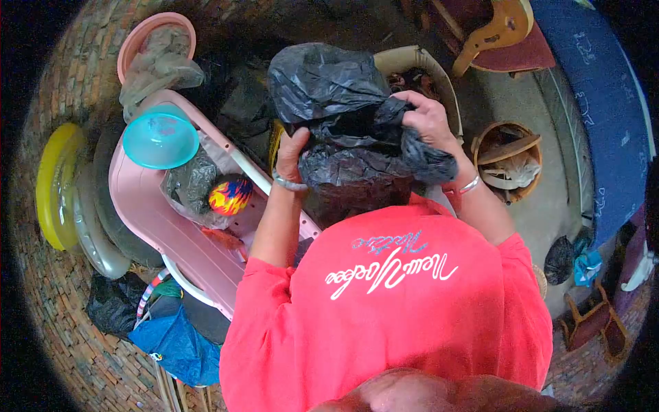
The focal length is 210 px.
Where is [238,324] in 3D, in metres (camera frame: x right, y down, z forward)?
(-0.125, 0.143, 0.215)

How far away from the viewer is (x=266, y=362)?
164 mm

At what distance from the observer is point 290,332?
190mm

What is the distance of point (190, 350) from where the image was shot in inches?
32.16

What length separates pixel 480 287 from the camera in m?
0.177

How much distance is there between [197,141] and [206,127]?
99 millimetres

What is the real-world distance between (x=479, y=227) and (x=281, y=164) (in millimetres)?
319

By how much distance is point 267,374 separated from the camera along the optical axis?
153 mm

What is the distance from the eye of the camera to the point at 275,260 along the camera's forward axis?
1.137ft

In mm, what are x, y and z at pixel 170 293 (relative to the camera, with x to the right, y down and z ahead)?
(-934, 461, 834)

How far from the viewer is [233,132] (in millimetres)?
821

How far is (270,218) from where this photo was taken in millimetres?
347

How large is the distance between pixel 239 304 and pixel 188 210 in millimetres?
771

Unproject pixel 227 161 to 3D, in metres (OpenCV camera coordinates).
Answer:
(-0.468, -0.208, 0.793)

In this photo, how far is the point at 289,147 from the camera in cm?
30.2
